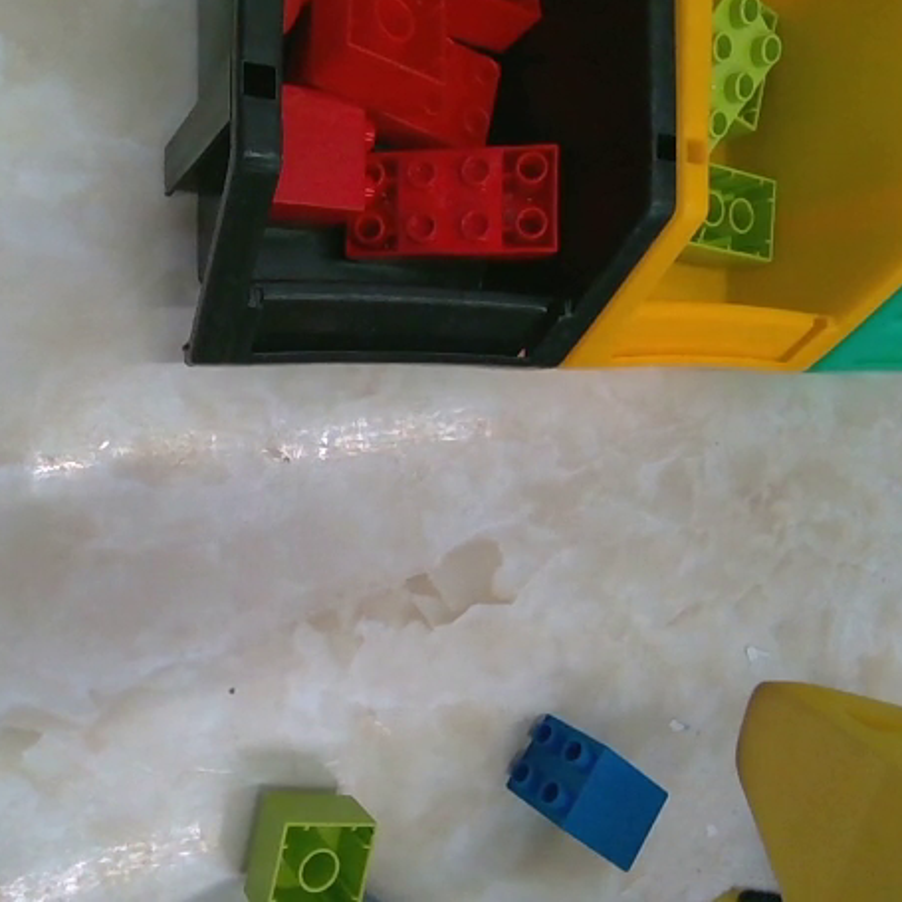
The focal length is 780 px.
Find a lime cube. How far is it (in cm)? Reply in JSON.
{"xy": [310, 847], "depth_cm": 23.3}
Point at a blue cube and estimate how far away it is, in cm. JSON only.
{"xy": [587, 793], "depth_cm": 26.4}
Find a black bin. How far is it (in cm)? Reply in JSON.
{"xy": [230, 248], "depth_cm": 17.6}
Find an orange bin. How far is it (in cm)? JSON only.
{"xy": [895, 189], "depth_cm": 26.3}
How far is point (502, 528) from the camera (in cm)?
28.4
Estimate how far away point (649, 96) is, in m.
0.204
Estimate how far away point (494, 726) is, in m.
0.285
